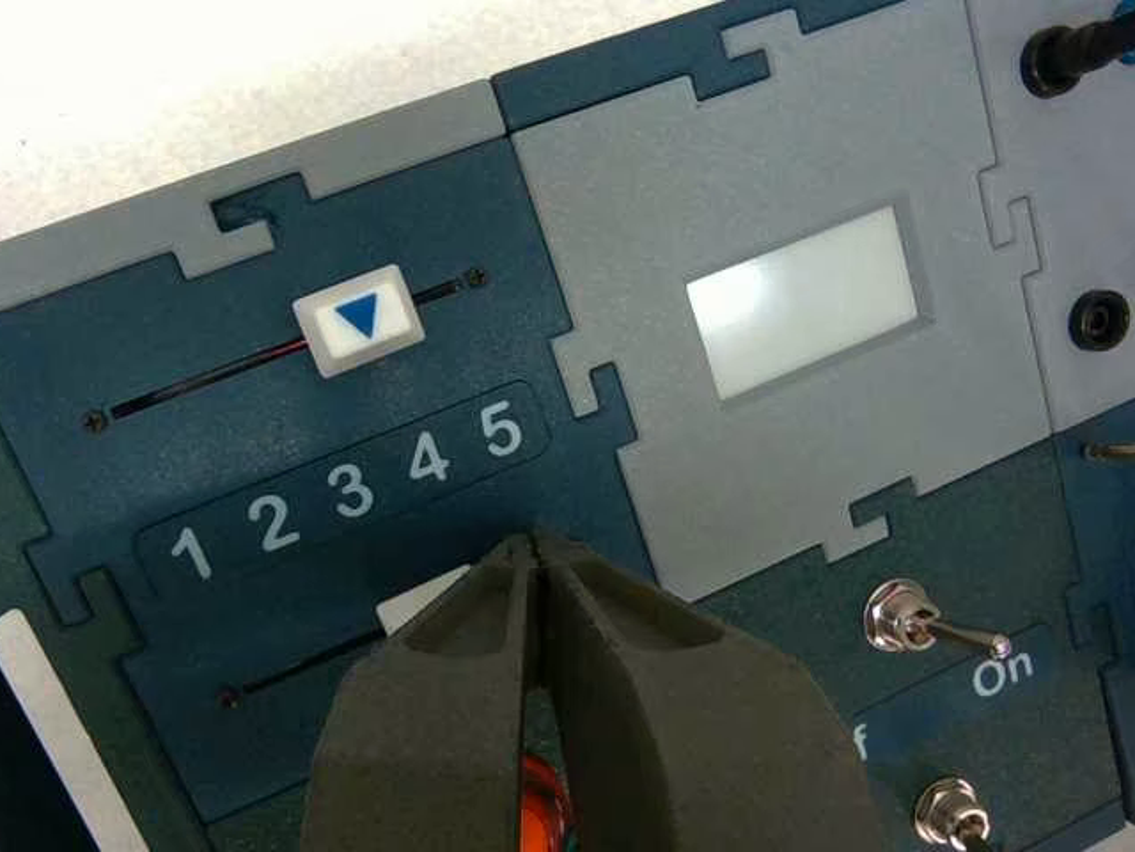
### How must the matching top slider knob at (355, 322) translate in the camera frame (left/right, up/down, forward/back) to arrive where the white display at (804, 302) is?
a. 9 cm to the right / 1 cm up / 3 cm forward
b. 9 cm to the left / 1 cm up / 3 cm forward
a

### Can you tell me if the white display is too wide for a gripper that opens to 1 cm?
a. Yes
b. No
a

